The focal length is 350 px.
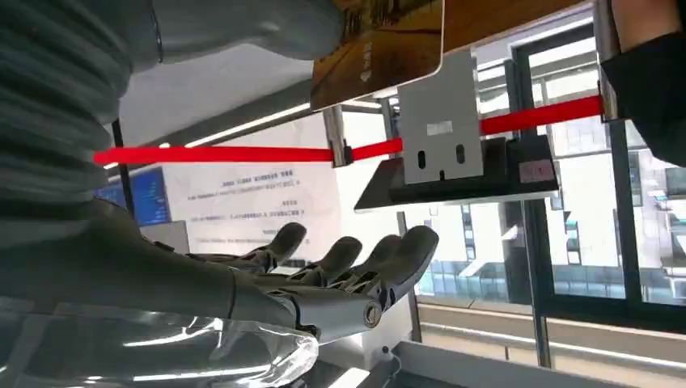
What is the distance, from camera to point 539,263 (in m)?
3.099

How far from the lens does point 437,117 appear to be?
2.998ft

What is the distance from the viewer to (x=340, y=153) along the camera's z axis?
1333mm
